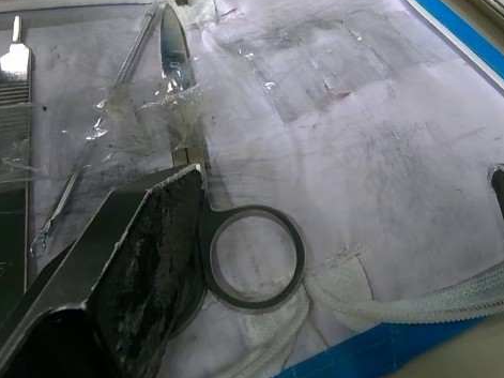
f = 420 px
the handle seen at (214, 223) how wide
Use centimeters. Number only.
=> 2.3
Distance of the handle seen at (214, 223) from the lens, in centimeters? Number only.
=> 9.8
